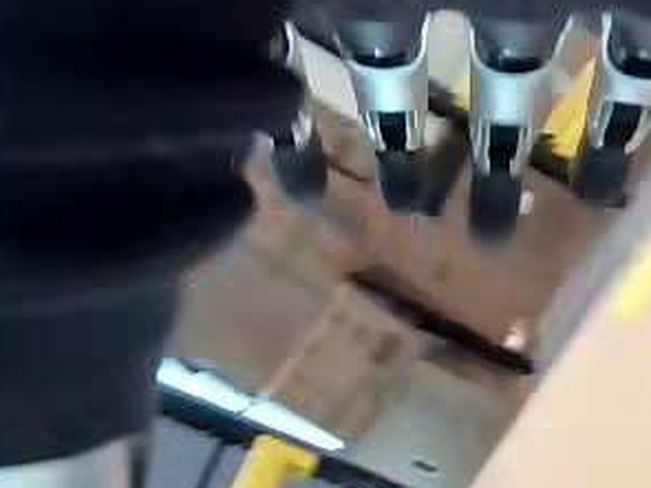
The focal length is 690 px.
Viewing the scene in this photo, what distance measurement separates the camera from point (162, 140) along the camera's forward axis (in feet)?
0.218

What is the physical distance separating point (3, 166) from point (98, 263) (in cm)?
1.6

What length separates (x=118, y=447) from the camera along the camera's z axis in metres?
0.103

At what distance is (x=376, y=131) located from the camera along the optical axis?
191 mm

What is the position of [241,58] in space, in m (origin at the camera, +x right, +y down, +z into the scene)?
(-0.007, -0.017, 0.070)

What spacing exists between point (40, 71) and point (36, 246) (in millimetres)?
24

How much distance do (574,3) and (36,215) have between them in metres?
0.068

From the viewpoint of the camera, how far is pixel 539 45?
0.382 ft

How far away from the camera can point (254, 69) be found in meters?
0.071

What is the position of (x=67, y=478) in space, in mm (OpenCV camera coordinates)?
(-38, 34, 103)

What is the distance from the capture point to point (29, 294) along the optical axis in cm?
7.9

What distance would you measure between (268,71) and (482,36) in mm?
56

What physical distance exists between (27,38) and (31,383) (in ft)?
0.135

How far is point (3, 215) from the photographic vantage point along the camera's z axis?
0.249ft

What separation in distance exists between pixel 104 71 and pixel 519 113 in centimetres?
12.0

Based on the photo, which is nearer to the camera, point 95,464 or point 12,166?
point 12,166

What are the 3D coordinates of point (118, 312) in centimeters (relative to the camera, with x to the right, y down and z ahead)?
(-2.4, 0.8, 8.4)

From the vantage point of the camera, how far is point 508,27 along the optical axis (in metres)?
0.108

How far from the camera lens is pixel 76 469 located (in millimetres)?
102
